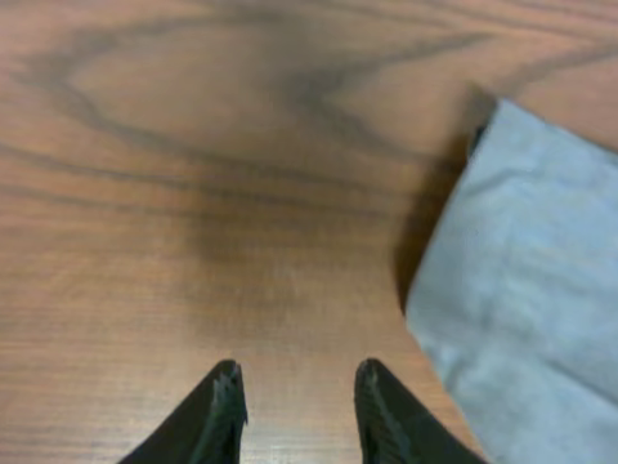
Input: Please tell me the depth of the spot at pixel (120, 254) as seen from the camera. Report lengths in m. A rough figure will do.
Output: 0.17
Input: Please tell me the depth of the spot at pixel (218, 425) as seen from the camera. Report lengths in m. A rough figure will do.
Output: 0.07
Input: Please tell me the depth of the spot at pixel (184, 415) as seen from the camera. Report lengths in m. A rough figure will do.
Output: 0.07
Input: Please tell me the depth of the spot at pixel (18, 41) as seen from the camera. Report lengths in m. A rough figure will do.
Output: 0.17
